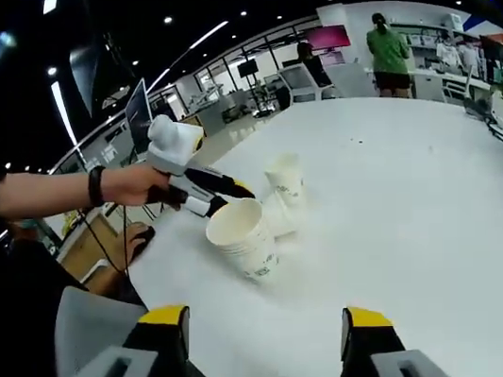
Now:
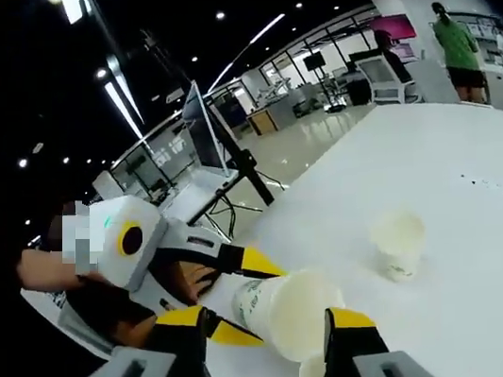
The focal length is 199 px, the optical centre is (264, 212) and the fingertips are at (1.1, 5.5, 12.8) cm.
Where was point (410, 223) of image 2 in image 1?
[287, 156]
